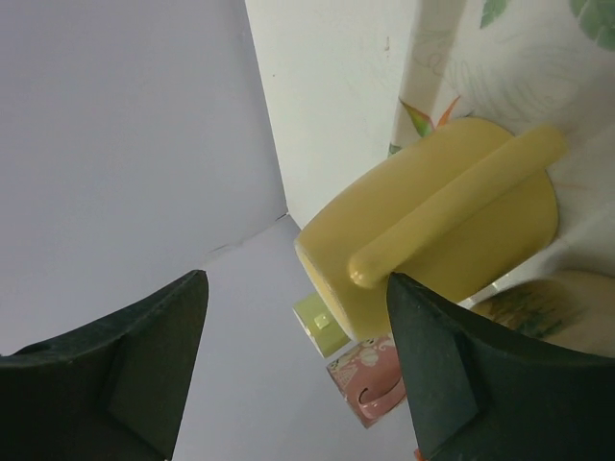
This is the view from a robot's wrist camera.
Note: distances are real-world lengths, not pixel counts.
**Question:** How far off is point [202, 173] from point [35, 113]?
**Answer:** Approximately 24 centimeters

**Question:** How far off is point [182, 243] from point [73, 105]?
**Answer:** Approximately 36 centimeters

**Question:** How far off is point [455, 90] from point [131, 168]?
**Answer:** Approximately 43 centimeters

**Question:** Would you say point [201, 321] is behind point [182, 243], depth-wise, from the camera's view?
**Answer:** Nope

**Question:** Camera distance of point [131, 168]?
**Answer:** Approximately 49 centimeters

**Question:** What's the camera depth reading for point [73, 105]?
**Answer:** Approximately 38 centimeters

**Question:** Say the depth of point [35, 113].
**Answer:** Approximately 36 centimeters

